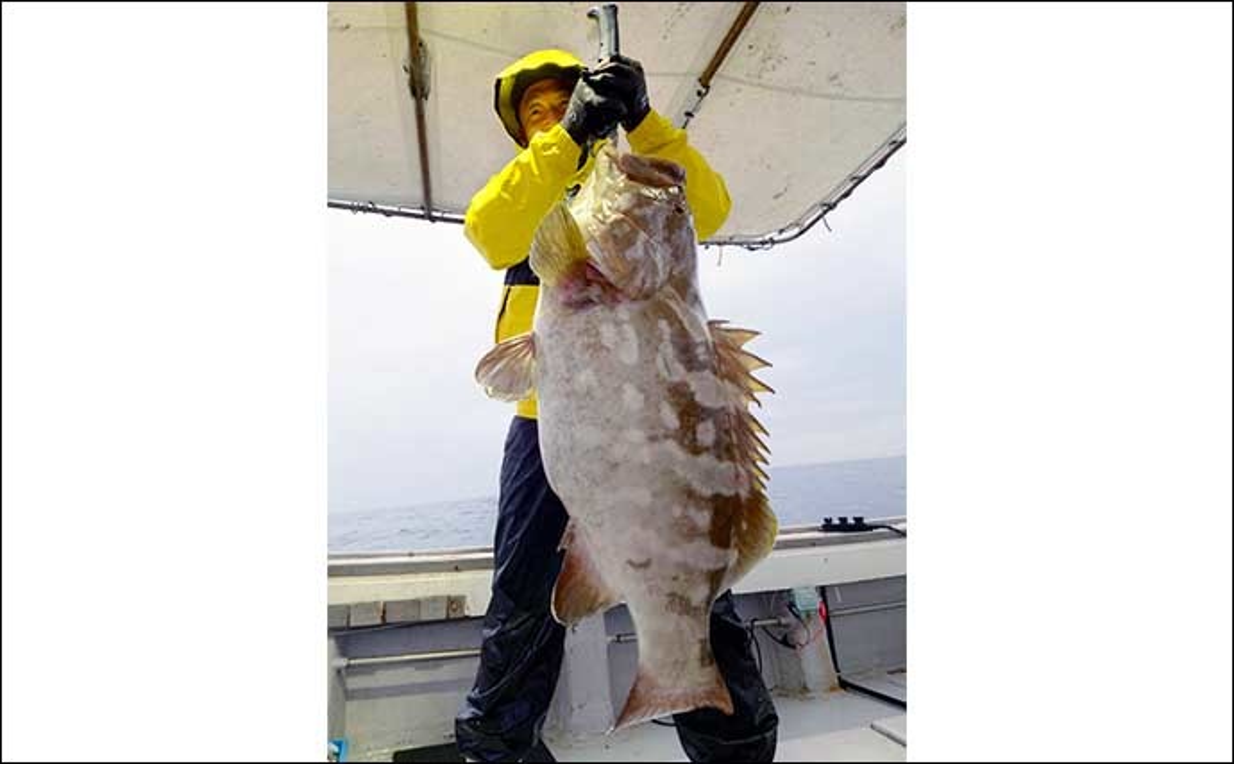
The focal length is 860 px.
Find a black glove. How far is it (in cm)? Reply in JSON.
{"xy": [625, 88], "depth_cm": 159.4}
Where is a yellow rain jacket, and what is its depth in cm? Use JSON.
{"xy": [546, 186], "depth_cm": 178.9}
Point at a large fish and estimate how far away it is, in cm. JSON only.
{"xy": [642, 423], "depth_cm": 156.5}
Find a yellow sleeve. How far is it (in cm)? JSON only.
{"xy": [521, 197], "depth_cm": 183.0}
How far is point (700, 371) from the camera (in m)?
1.611
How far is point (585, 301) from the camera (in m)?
1.643
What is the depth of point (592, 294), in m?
1.643
